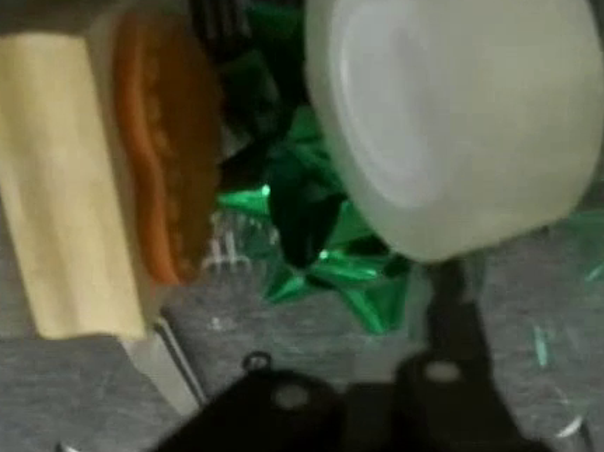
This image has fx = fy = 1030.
The camera's distance to the tape roll near (495, 97) comes out to 13.9 centimeters.
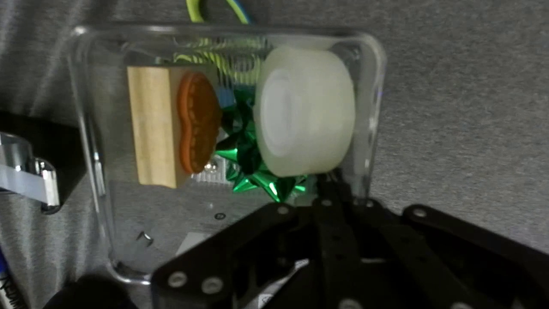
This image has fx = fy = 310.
The camera's distance to the spot at pixel (205, 219) comes out to 29.0 centimeters.
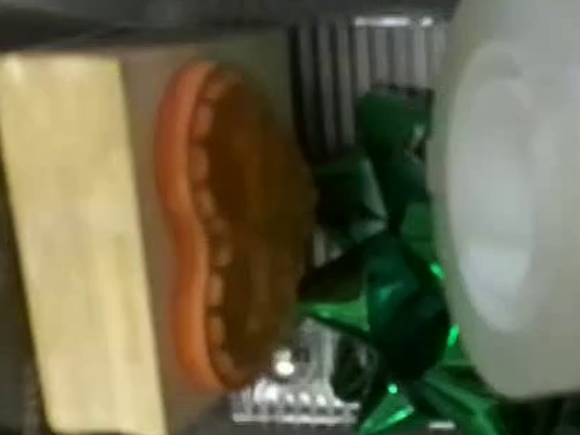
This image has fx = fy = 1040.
The camera's distance to the spot at pixel (97, 114) comes out to 13.7 centimeters.
